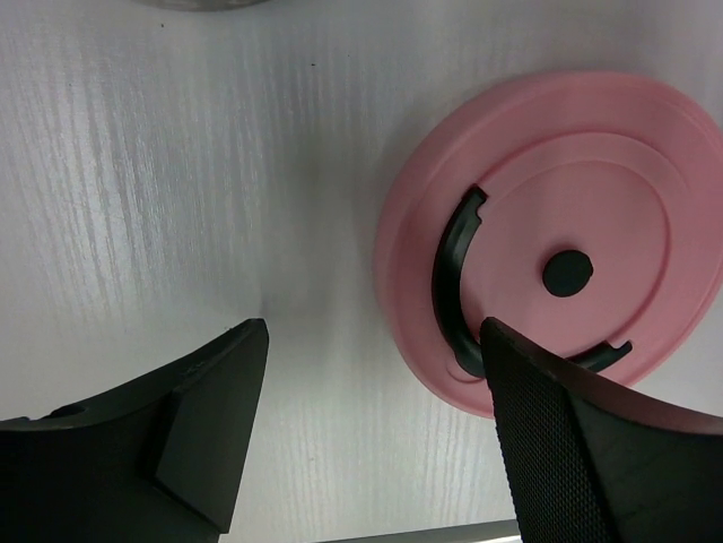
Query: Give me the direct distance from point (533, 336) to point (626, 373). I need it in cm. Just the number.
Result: 4.6
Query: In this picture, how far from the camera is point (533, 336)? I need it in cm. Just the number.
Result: 15.4
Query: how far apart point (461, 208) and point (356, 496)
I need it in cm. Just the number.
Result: 14.0
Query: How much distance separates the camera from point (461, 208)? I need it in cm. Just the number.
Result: 13.0
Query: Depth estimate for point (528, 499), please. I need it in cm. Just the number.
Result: 10.3
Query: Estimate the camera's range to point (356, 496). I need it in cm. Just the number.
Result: 19.6
